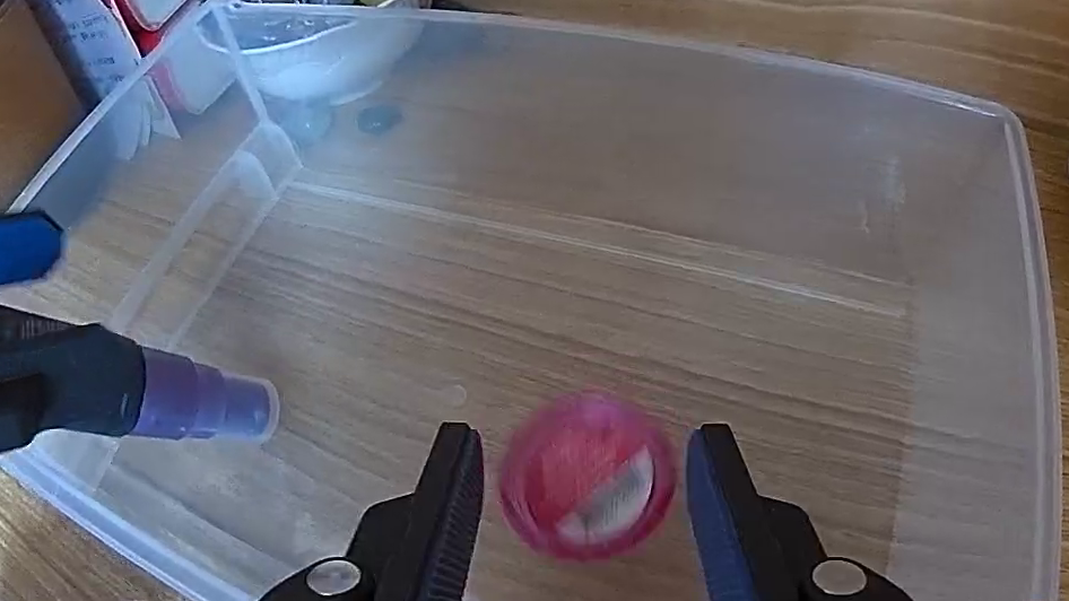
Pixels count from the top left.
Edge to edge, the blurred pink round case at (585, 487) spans 4 centimetres.
